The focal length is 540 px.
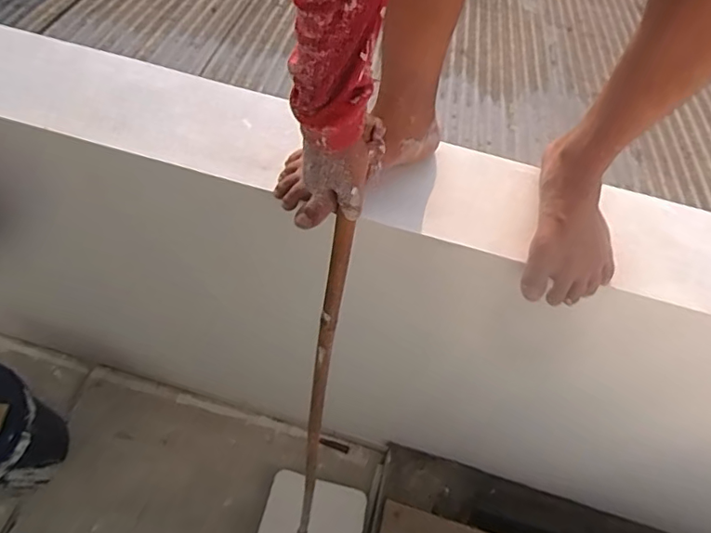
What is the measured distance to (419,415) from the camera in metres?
1.394

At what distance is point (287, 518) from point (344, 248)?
1221mm

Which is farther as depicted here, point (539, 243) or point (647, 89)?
point (539, 243)

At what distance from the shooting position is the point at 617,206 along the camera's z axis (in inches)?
27.79

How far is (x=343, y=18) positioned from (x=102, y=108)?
475 mm

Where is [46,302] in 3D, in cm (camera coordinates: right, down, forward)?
(-74.4, 8.5, 130.0)

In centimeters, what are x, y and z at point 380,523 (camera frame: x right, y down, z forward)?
(7.0, 71.5, 153.0)

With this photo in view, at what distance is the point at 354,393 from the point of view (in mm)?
1300

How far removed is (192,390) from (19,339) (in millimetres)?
568

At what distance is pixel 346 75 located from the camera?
40.5 cm

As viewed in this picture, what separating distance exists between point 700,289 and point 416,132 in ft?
1.293

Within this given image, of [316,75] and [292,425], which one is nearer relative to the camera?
[316,75]

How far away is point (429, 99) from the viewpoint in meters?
0.652

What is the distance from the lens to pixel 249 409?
176.8 cm

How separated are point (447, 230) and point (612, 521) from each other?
1556mm

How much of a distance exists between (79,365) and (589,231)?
1.645 m

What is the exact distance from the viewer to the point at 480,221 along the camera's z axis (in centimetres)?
67.9

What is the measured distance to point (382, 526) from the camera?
1511mm

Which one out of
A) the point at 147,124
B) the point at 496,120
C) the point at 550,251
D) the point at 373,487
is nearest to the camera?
the point at 550,251

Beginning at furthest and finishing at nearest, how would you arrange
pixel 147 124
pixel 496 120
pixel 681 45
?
pixel 496 120 → pixel 147 124 → pixel 681 45

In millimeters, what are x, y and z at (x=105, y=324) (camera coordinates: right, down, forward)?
(-653, 151, 1416)

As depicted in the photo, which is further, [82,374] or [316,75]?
[82,374]

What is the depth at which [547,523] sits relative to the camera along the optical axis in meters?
1.726
